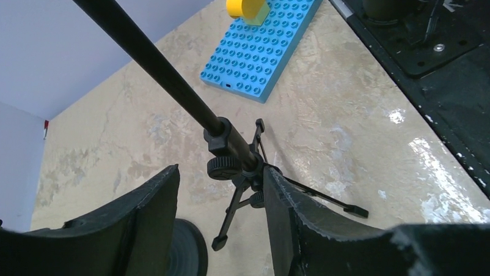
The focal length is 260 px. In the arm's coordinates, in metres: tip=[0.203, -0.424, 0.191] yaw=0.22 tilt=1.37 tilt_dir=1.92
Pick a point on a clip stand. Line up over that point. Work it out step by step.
Clip stand: pixel (224, 166)
Spot straight below the gripper: (220, 175)
Error right in the image ≈ 0.005 m
Error up in the image ≈ 0.003 m
Image right, in the arm's axes = (cos(yaw), sin(yaw)) = (cos(0.22), sin(0.22)) = (0.976, 0.218)
Image up, in the arm's axes = (-sin(yaw), cos(yaw)) = (-0.218, 0.976)
Move = error right × image right + error up × image up = 0.005 × (0.976, 0.218) + 0.003 × (-0.218, 0.976) = (0.004, 0.004) m
New position = tip + move = (0.203, -0.424) + (0.004, 0.004) = (0.207, -0.420) m
Distance to move = √(0.004² + 0.004²) = 0.006 m
Already lined up (within 0.02 m)? 0.006 < 0.02, so yes
